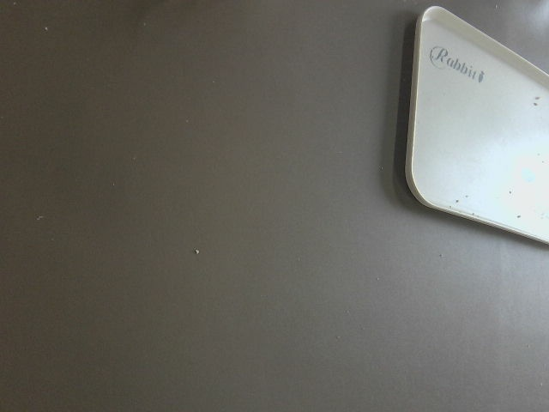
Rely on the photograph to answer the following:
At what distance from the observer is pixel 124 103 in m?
0.274

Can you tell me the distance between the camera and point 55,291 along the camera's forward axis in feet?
0.791

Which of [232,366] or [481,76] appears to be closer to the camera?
[232,366]

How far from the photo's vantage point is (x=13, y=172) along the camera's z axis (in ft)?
0.784

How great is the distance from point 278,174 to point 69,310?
176 millimetres

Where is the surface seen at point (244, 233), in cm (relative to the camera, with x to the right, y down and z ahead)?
(-2.3, 1.9, 30.3)

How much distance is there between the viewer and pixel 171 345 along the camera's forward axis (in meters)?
0.268

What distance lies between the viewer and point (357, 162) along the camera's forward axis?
14.25 inches

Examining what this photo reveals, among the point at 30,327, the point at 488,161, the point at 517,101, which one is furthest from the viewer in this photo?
the point at 517,101

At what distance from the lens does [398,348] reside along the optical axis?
357 millimetres

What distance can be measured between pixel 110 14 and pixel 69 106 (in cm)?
7.4

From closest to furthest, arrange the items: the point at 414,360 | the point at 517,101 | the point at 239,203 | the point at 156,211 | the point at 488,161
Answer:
the point at 156,211 < the point at 239,203 < the point at 414,360 < the point at 488,161 < the point at 517,101

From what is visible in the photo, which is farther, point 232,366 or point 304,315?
point 304,315

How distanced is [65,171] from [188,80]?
0.109 metres

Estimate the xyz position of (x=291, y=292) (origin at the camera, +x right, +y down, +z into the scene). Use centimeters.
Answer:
(1.3, 6.6, 31.5)

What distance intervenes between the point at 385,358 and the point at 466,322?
0.110 metres

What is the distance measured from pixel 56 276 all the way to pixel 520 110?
52.7 centimetres

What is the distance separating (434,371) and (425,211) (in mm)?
151

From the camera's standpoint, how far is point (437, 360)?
1.236ft

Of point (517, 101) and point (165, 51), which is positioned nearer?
point (165, 51)

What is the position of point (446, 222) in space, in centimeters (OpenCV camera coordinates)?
(17.5, 1.5, 40.6)

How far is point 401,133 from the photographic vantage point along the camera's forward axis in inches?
15.45

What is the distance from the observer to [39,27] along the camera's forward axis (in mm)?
255
